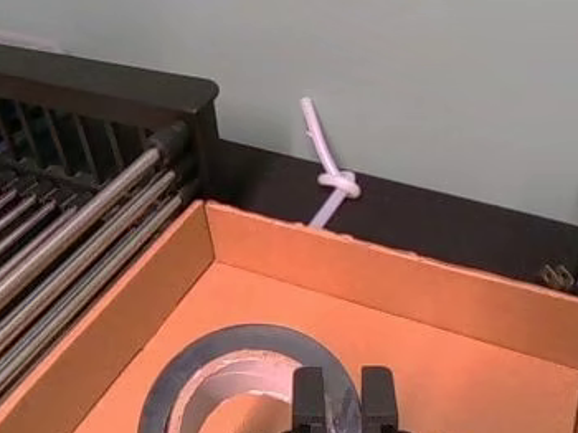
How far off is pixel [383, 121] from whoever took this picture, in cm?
approx. 38.4 cm

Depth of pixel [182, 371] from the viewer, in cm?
approx. 18.6 cm

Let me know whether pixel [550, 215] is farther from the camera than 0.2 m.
yes

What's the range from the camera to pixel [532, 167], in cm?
approx. 35.4 cm

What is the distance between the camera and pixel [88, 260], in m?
approx. 0.273 m

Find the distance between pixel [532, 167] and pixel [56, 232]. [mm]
approx. 247 mm

